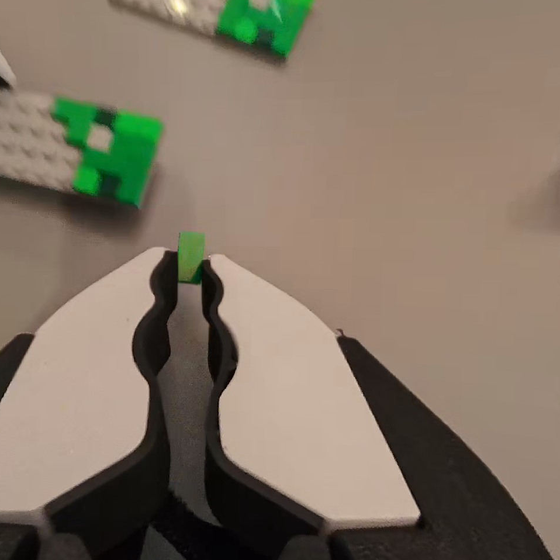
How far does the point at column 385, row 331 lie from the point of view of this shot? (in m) 0.179 metres
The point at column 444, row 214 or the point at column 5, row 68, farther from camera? the point at column 444, row 214
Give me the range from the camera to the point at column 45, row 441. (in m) 0.066 metres
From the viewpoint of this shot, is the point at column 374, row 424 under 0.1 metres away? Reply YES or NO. YES
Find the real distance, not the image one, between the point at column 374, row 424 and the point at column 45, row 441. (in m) 0.052 metres
